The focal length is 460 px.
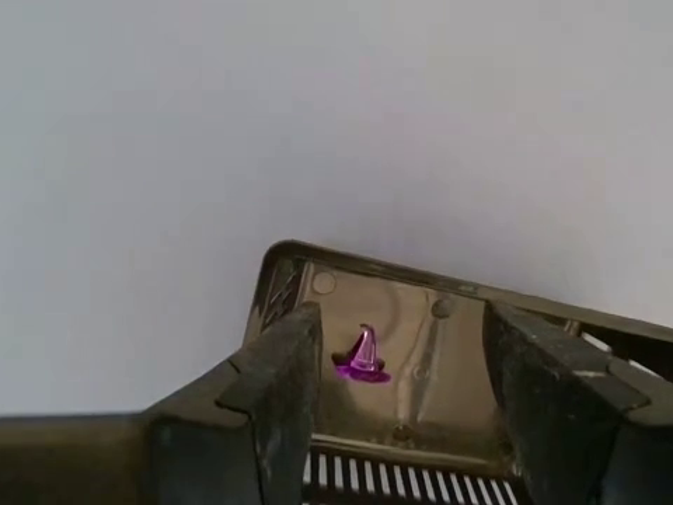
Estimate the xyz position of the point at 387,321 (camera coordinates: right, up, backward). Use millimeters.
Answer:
(21, -29, -189)

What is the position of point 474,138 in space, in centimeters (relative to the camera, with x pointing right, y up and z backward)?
(5.6, 4.6, -18.1)

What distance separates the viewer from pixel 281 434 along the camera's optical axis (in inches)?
2.84

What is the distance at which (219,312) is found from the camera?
0.19 metres

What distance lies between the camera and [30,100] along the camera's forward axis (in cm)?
16.6

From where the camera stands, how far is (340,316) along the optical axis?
18.7 cm

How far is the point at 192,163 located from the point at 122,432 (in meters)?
0.15

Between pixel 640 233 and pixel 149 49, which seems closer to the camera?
pixel 149 49

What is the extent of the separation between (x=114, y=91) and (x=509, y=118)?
0.493ft

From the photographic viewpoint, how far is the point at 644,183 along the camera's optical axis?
190mm

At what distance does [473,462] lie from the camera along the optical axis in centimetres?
20.5

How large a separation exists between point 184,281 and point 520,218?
14.0 centimetres

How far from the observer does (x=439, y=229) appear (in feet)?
0.61

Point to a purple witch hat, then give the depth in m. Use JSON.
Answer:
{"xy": [362, 355], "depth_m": 0.189}

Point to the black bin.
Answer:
[471, 300]

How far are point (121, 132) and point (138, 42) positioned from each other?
0.03m

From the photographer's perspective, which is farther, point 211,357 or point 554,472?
point 211,357

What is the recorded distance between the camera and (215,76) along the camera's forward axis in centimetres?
16.9

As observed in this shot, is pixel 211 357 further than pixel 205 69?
Yes
